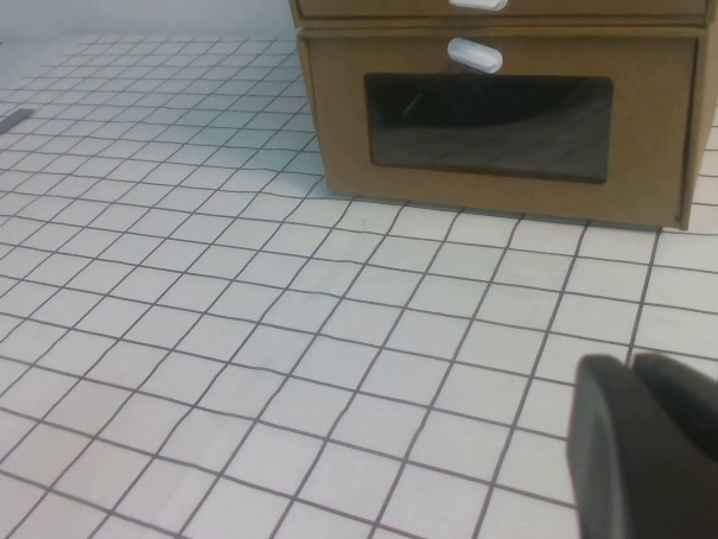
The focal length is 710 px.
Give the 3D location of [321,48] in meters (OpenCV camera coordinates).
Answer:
(-0.029, -0.170, 0.553)

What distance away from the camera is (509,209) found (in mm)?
557

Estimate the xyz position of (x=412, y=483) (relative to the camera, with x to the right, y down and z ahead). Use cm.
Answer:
(2.8, 11.2, 37.5)

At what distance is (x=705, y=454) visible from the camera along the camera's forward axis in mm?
85

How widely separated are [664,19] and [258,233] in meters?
0.34

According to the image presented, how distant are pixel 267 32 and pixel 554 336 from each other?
0.74m

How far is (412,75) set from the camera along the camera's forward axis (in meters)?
0.53

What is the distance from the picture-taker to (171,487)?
1.309 feet

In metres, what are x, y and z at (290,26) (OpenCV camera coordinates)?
(-0.096, -0.339, 1.006)

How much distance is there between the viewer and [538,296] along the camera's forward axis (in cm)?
47.6

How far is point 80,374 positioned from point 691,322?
395mm

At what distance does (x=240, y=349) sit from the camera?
1.588 ft

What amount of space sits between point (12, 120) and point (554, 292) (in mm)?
750

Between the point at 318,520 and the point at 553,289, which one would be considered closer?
the point at 318,520

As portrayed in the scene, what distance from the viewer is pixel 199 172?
712 millimetres

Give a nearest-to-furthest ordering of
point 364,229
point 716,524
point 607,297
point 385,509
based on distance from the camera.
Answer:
point 716,524, point 385,509, point 607,297, point 364,229

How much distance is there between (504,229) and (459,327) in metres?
0.11

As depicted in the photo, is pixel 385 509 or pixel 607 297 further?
pixel 607 297

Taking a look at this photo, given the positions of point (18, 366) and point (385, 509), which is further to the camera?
point (18, 366)

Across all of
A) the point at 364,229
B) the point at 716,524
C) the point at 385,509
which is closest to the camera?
the point at 716,524

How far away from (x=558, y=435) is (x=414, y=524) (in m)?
0.09

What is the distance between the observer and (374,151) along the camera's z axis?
1.918 ft

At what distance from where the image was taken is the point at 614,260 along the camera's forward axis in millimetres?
493
